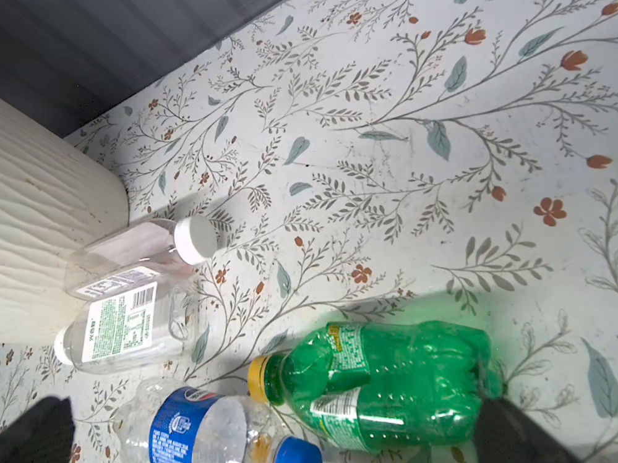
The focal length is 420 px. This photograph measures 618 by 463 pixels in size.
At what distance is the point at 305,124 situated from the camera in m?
0.397

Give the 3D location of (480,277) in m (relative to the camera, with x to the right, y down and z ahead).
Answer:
(0.109, 0.026, 0.280)

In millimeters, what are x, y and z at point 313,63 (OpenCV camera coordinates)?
(4, -164, 419)

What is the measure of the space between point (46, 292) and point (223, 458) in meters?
0.262

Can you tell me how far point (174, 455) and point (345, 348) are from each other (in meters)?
0.129

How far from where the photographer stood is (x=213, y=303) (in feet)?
1.257

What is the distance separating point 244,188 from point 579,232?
0.275m

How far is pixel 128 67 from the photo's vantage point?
0.573 metres

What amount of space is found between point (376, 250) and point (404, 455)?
0.404 feet

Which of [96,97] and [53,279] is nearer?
[53,279]

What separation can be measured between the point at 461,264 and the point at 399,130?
0.115m

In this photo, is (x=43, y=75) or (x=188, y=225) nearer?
(x=188, y=225)

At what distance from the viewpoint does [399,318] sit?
0.976ft

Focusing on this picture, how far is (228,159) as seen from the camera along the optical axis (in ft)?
1.435

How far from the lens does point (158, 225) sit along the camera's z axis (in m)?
0.366

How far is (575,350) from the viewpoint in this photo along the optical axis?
24.5 cm

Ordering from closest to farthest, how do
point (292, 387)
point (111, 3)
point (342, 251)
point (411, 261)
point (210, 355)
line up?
point (292, 387) < point (411, 261) < point (342, 251) < point (210, 355) < point (111, 3)

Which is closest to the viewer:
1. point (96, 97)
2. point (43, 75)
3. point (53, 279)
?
point (53, 279)

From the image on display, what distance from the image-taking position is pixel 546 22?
0.309m

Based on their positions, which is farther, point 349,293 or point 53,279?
point 53,279

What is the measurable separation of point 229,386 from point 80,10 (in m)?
0.465

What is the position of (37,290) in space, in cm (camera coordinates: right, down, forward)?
(-26.7, 5.3, 39.6)

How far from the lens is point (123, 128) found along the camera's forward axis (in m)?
0.570
